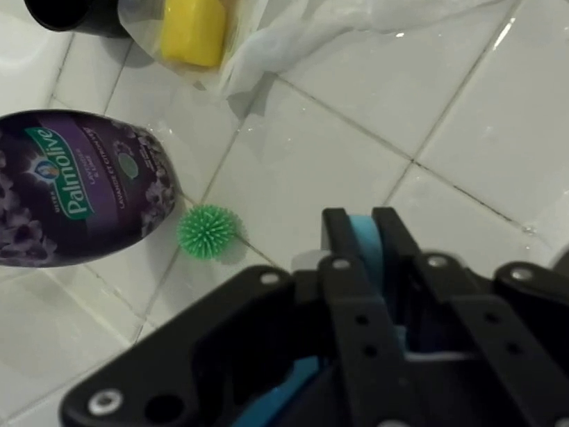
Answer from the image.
Would the test x > width / 2 evaluate to true for the purple soap bottle at 41,191? no
Which one, the purple soap bottle at 41,191 or the green spiky ball, is not the leftmost of the two? the green spiky ball
